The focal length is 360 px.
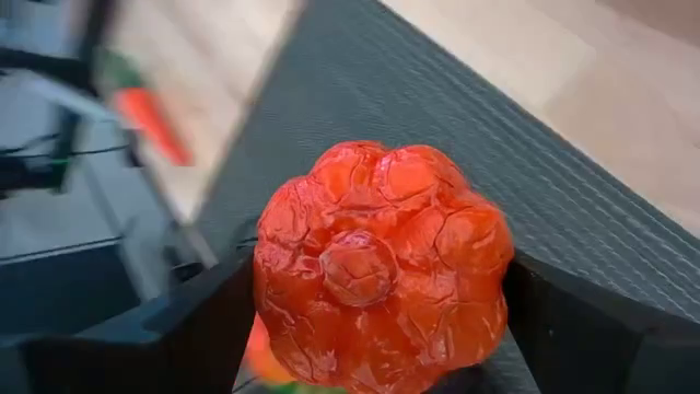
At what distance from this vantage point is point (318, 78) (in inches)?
13.27

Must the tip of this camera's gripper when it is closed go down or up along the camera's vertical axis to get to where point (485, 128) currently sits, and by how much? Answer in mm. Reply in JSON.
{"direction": "up", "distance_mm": 70}

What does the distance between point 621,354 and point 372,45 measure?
0.951ft

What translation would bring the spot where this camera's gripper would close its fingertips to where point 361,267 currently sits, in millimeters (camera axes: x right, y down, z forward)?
(-7, -2, -23)

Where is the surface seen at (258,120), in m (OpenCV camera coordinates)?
(-0.097, -0.086, 0.389)

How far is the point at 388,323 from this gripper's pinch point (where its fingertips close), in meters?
0.03

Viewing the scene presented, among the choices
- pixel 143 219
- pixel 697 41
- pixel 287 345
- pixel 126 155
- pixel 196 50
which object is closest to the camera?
pixel 287 345

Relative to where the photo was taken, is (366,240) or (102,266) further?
(102,266)

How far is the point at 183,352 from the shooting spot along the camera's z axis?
6.3 centimetres

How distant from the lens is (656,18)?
0.20 m

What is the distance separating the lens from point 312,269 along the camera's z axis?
0.09m

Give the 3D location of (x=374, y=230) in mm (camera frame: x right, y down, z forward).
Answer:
(7, 8, 91)

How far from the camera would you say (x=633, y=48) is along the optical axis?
8.12 inches

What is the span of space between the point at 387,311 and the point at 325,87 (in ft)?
0.92

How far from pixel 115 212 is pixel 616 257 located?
2.94m

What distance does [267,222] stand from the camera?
99 millimetres

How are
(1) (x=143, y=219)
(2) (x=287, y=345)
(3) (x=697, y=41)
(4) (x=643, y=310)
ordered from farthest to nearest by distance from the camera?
(1) (x=143, y=219) → (3) (x=697, y=41) → (2) (x=287, y=345) → (4) (x=643, y=310)

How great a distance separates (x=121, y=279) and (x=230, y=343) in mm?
2693

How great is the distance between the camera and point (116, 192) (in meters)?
2.47

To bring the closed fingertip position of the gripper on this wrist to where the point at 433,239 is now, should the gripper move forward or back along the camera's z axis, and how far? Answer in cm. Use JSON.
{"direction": "back", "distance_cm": 2.2}

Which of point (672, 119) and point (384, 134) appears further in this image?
point (384, 134)

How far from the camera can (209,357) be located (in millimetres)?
73

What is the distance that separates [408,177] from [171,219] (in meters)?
0.50

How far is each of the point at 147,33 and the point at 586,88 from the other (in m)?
0.55

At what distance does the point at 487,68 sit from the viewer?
0.25 meters

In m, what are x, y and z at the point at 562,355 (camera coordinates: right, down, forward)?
(0.047, 0.034, 0.076)
